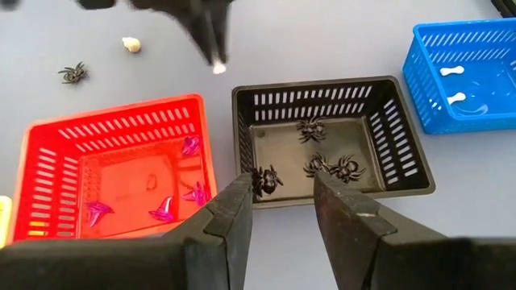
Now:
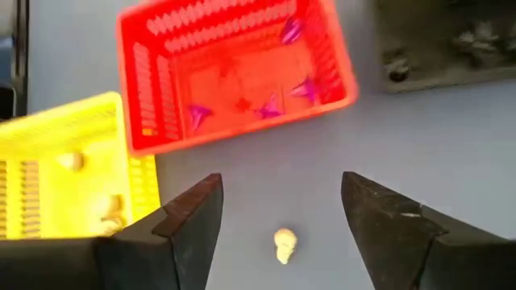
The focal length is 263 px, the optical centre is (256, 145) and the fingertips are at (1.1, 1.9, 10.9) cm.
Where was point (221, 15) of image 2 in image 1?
[132, 129]
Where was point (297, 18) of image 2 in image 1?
[195, 136]
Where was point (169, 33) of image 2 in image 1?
[83, 138]
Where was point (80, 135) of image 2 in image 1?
out of view
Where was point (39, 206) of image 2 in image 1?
out of view
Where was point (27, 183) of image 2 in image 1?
out of view
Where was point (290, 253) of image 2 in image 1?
out of view
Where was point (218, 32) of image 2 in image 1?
[129, 139]
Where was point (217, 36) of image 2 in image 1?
[128, 142]
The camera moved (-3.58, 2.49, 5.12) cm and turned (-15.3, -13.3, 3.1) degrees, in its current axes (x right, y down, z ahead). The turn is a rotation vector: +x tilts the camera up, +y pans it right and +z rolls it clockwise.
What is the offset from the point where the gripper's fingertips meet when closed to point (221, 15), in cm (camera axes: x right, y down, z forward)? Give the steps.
Same point in image 1: (132, 129)
Lens distortion: small
Without the rotation = (132, 129) rotated by (15.3, 13.3, -3.1) degrees = (194, 65)
Disparity in y = 65 - 15 = 50 px
Pixels from centre = 65 - 145 = -80 px
Depth = (focal length × move down - pixels from centre × move ahead) / disparity = (263 × 2.49 - (-80) × 5.12) / 50 = (654.87 - (-409.6)) / 50 = 1064.47 / 50 = 21.3 cm
Right of the camera = (x - centre x) × depth / focal length = (221 - 256) × 21.3 / 263 = -2.8 cm
Down from the camera = (y - centre y) × depth / focal length = (15 - 145) × 21.3 / 263 = -10.5 cm
From the fingertips = (right, down, depth) - fingertips = (-2.8, -10.5, 21.3) - (1.1, 1.9, 10.9) = (-3.9, -12.4, 10.4) cm
Between the fingers? no
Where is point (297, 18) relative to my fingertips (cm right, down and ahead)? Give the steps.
Same point in image 1: (195, 136)
Lens distortion: small
Without the rotation = (195, 136) rotated by (15.3, 13.3, -3.1) degrees = (254, 66)
Disparity in y = 66 - 18 = 48 px
Pixels from centre = 66 - 145 = -79 px
Depth = (focal length × move down - pixels from centre × move ahead) / disparity = (263 × 2.49 - (-79) × 5.12) / 48 = (654.87 - (-404.48)) / 48 = 1059.35 / 48 = 22.1 cm
Right of the camera = (x - centre x) × depth / focal length = (297 - 256) × 22.1 / 263 = 3.4 cm
Down from the camera = (y - centre y) × depth / focal length = (18 - 145) × 22.1 / 263 = -10.7 cm
From the fingertips = (right, down, depth) - fingertips = (3.4, -10.7, 22.1) - (1.1, 1.9, 10.9) = (2.3, -12.6, 11.2) cm
Between the fingers? no
